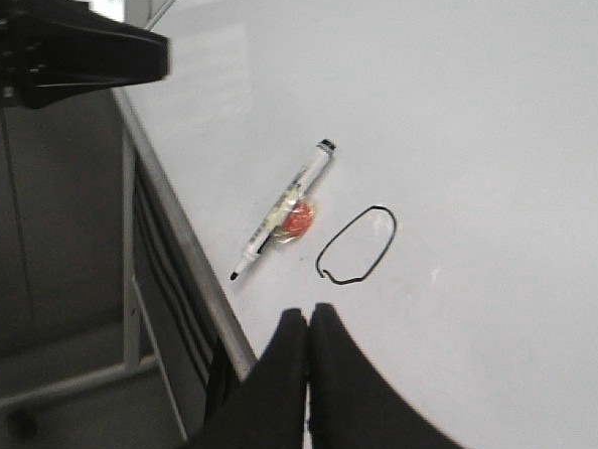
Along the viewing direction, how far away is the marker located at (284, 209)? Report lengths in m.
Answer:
Roughly 0.395 meters
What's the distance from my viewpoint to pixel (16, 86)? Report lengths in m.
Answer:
Roughly 0.243 meters
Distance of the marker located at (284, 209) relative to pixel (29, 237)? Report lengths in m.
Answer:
Roughly 0.948 meters
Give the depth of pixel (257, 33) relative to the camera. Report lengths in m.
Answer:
Roughly 0.554 meters
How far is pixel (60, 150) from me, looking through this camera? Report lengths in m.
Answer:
Roughly 1.015 meters
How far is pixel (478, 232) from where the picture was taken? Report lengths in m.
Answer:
Roughly 0.314 meters
